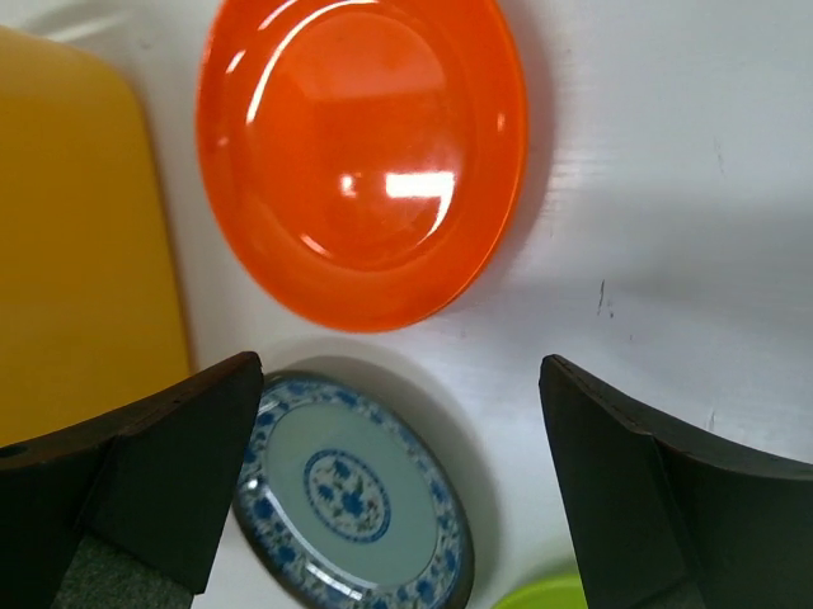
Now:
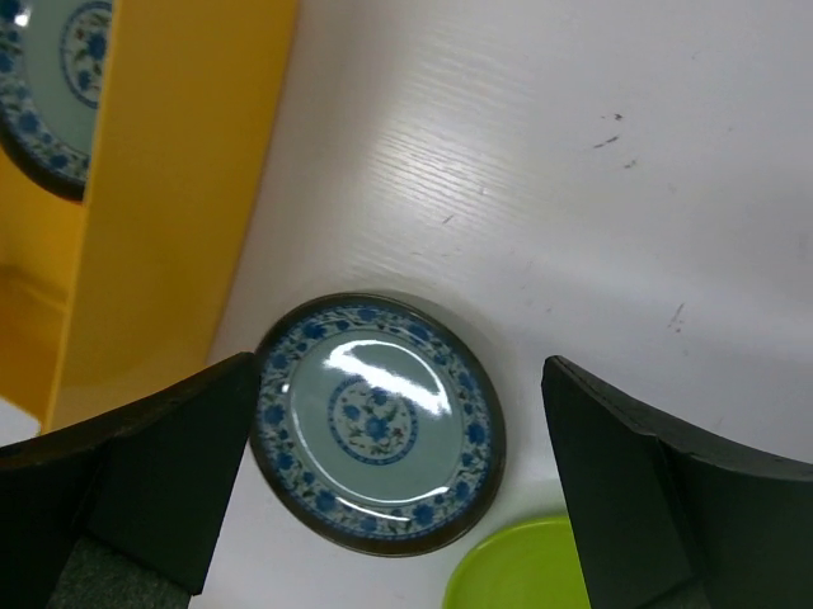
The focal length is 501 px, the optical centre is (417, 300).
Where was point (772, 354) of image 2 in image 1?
[744, 310]
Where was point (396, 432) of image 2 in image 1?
[370, 504]
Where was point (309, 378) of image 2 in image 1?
[279, 465]
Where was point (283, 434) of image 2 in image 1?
[278, 526]
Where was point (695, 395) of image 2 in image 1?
[665, 389]
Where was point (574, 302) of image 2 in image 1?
[482, 316]
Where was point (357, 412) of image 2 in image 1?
[330, 491]
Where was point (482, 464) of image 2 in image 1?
[456, 526]
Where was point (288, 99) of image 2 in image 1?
[170, 203]
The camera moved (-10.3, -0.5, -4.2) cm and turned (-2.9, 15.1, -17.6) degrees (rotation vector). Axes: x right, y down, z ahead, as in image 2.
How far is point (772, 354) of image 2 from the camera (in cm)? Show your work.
In image 1: (744, 310)
Lens distortion: small
Without the rotation = (744, 310) rotated by (2.9, -15.1, 17.6) degrees = (569, 353)
Parallax in x = 569 - 772 = -203 px
Pixels from centre = 569 - 417 = 152 px
Depth = (focal length * move right - pixels from centre * move ahead) / parallax = (501 * (-10.3) - 152 * (-4.2)) / (-203) = (-5160.3 - (-638.4)) / (-203) = -4521.9 / (-203) = 22.3 cm
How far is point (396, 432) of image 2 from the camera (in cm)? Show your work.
In image 1: (370, 504)
Lens distortion: small
Without the rotation = (370, 504) rotated by (2.9, -15.1, 17.6) degrees = (173, 444)
Parallax in x = 173 - 396 = -223 px
Pixels from centre = 173 - 417 = -244 px
Depth = (focal length * move right - pixels from centre * move ahead) / parallax = (501 * (-10.3) - (-244) * (-4.2)) / (-223) = (-5160.3 - 1024.8) / (-223) = -6185.1 / (-223) = 27.7 cm
